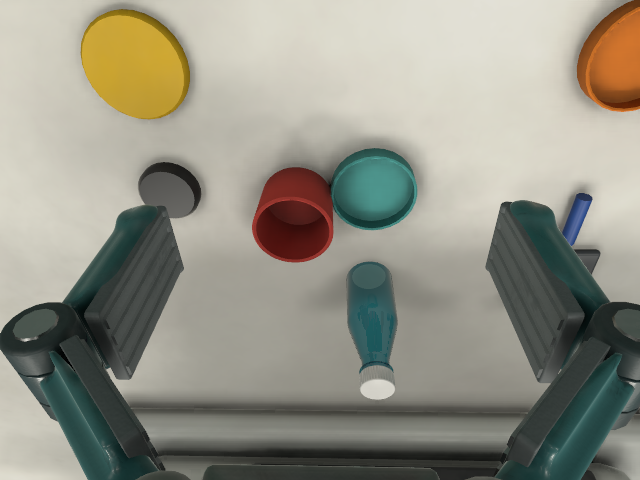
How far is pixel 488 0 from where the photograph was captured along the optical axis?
0.366 metres

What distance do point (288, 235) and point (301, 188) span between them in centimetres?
7.7

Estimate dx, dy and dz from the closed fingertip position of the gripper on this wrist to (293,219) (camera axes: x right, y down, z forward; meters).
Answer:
(-0.033, -0.021, 0.362)

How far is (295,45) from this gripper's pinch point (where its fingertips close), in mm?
308

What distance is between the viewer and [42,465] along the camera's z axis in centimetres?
89.4

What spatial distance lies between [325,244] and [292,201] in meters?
0.071

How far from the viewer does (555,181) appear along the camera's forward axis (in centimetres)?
46.5

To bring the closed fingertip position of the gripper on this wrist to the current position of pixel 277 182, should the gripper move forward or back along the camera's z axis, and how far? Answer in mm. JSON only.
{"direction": "forward", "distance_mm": 305}

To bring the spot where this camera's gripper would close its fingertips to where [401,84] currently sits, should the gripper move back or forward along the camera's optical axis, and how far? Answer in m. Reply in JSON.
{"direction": "forward", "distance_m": 0.273}

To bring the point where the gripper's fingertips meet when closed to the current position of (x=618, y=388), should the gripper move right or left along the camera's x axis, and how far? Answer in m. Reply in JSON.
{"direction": "right", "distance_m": 0.054}

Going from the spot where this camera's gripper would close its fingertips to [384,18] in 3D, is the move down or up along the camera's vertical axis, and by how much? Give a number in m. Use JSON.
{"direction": "up", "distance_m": 0.186}

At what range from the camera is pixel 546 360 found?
10.1cm

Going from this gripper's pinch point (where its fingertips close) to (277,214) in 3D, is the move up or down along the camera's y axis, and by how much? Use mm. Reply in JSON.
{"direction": "up", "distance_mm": 27}

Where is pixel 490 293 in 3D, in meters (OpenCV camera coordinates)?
(0.217, 0.068, 0.565)

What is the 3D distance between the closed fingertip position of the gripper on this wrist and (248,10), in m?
0.315

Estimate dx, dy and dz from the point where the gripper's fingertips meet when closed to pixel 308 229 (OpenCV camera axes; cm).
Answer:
(-1.6, -1.0, 35.6)

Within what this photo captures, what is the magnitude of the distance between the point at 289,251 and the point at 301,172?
83mm

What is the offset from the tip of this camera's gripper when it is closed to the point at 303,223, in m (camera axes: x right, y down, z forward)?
(-0.022, -0.017, 0.365)

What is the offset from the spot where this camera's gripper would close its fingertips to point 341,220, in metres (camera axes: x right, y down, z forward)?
(0.021, -0.021, 0.368)

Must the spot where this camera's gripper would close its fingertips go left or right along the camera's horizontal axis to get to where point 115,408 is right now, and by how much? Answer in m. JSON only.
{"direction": "left", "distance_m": 0.039}
